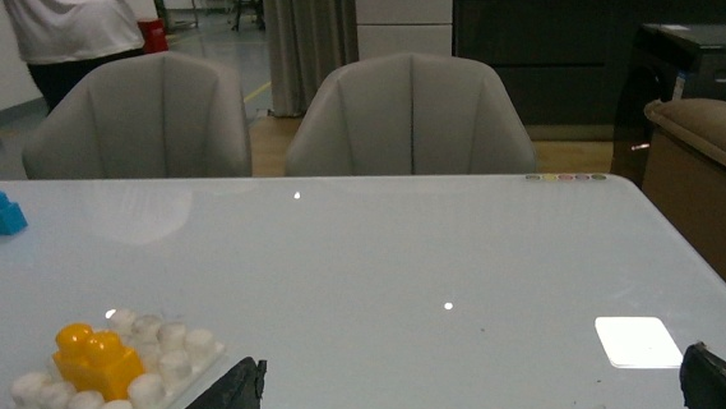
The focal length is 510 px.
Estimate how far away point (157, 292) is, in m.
0.593
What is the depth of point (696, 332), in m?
0.516
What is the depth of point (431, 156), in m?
0.997
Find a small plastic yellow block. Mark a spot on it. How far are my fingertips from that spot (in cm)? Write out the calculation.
Where the fingertips would meet: at (448, 363), depth ≈ 10.0 cm
Small plastic yellow block: at (92, 361), depth ≈ 40.5 cm
Forward = object depth − fingertip depth = 40.5 − 10.0 = 30.5 cm
Right of the fingertips ≈ -26.2 cm
Down from the fingertips ≈ 6.8 cm
Distance = √(forward² + right² + down²) = √(30.5² + (-26.2)² + 6.8²) = 40.8 cm
